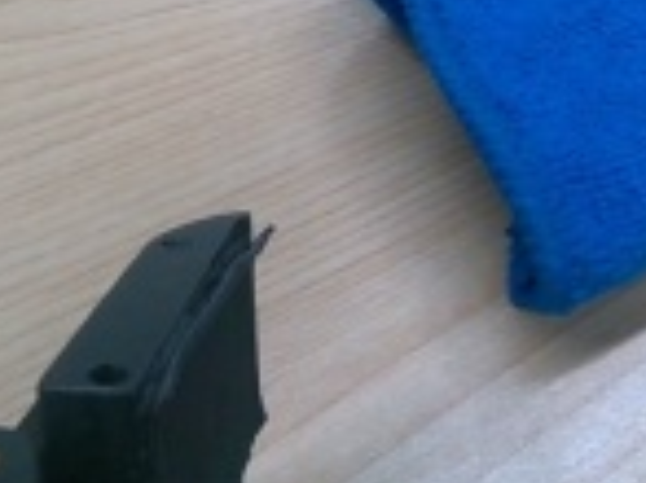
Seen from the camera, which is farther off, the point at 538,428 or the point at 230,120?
The point at 230,120.

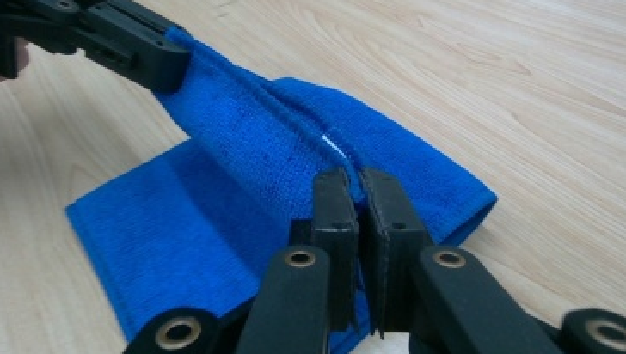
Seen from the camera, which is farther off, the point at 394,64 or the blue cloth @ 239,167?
The point at 394,64.

